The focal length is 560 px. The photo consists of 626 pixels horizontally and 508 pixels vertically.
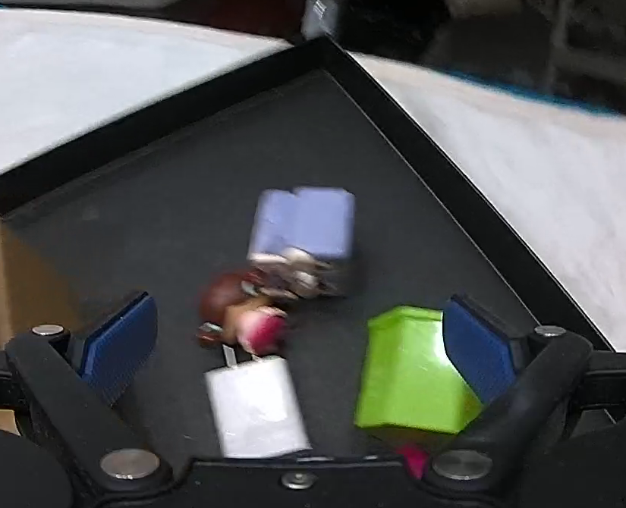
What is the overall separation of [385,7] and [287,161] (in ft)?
1.555

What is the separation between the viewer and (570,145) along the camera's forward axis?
30.8cm

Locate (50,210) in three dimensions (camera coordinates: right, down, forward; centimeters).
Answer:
(-16.3, -2.3, 32.6)

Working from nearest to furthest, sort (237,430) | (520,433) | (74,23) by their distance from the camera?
(520,433)
(237,430)
(74,23)

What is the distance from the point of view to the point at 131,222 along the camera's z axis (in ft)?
1.040

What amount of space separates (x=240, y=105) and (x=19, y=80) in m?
0.219

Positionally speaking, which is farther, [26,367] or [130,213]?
[130,213]

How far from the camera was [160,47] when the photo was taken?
1.338 ft

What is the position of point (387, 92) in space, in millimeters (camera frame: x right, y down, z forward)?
(43, -91, 312)

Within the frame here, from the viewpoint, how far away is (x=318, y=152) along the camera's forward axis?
33.3cm

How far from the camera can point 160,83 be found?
0.386 metres

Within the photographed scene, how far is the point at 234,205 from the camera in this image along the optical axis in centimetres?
31.7

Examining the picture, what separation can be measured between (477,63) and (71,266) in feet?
2.216

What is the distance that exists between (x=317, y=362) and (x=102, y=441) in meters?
0.205

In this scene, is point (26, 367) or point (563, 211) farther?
point (563, 211)

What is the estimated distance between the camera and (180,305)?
286 mm

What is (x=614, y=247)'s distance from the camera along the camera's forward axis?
0.273 meters

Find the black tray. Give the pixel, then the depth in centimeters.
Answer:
(442, 159), 28.7 centimeters
